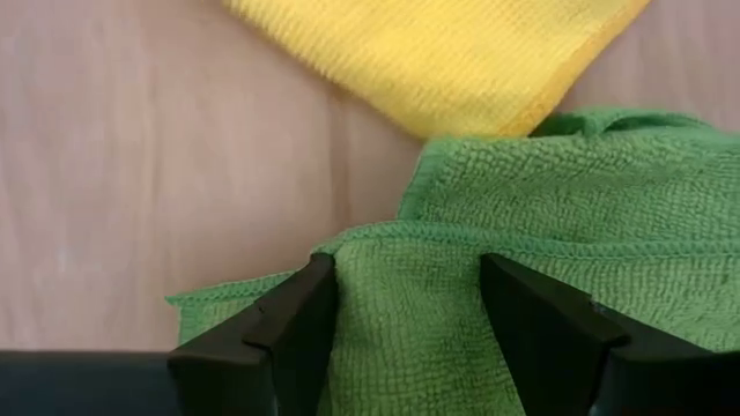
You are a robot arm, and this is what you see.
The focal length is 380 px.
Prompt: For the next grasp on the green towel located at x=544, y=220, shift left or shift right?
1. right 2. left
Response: 1

